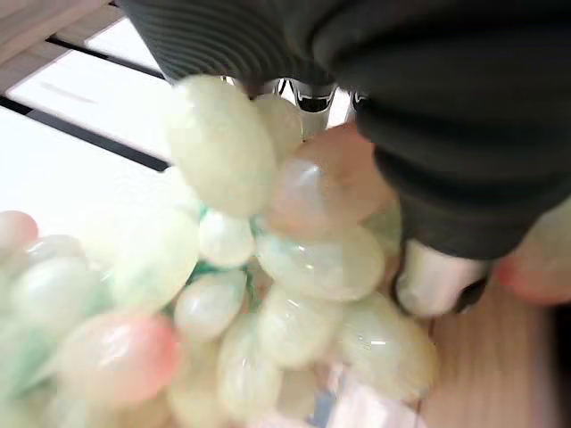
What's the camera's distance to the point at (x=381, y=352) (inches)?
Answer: 3.3 inches
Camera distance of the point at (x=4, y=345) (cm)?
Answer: 8.1 centimetres
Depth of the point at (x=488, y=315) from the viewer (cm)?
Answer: 9.6 centimetres
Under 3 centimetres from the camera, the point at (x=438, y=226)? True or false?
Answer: false
